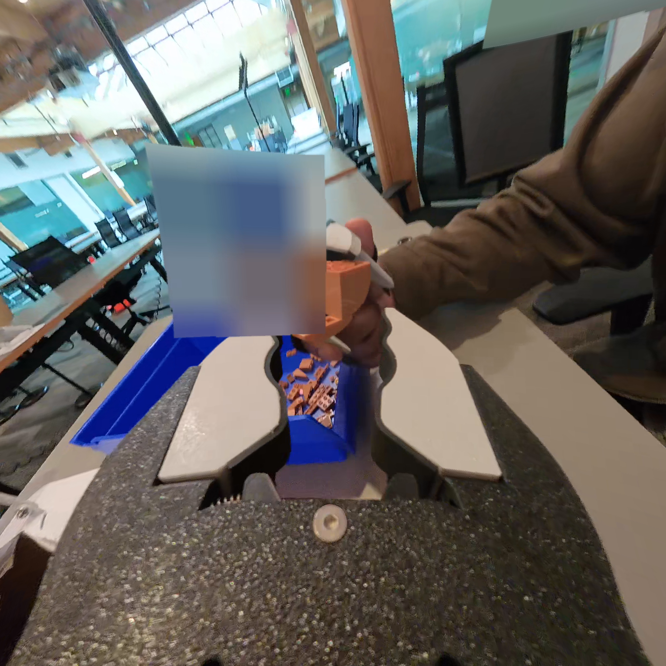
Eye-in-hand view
Question: From where this photo was taken, how far away is the point at (586, 66)?
Answer: Around 3141 mm

Question: Give me the range from the camera to the point at (347, 473).
Answer: Around 276 mm

Question: Which one is deeper in the image, the point at (334, 310) or the point at (100, 643)?
Answer: The point at (334, 310)

Question: Can you tell how far the point at (366, 247) is from the camera?
Answer: Around 200 mm

